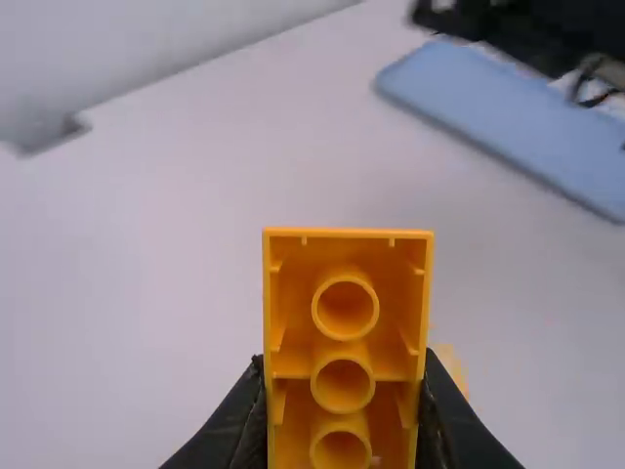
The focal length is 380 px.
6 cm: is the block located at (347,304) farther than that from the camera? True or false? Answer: True
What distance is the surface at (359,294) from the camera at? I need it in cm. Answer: 8.2 cm or so.
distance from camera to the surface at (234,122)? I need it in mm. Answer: 429 mm.
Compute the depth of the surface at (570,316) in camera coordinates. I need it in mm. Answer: 352 mm, roughly.
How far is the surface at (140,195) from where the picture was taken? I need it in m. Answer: It's roughly 0.335 m from the lens.
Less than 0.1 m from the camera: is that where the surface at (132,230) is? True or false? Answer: False
